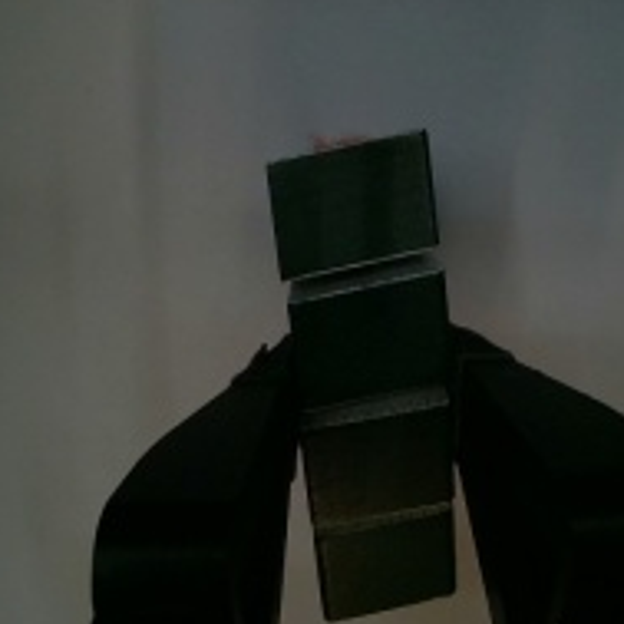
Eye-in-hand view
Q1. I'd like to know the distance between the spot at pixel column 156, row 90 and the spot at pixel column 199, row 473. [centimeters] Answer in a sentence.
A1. Going straight from the spot at pixel column 156, row 90 to the spot at pixel column 199, row 473 covers 14.6 cm.

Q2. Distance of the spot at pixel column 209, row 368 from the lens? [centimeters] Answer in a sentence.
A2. In this image, the depth of the spot at pixel column 209, row 368 is roughly 20.8 cm.

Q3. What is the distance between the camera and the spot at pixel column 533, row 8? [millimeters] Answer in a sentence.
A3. The spot at pixel column 533, row 8 sits 163 mm from the camera.

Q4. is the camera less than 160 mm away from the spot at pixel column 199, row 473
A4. Yes.

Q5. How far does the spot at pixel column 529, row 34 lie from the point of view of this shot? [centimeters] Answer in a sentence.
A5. Looking through the camera, the spot at pixel column 529, row 34 is about 16.5 cm away.

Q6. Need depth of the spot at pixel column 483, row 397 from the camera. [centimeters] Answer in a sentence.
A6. Seen from the camera, the spot at pixel column 483, row 397 lies at a depth of 10.1 cm.

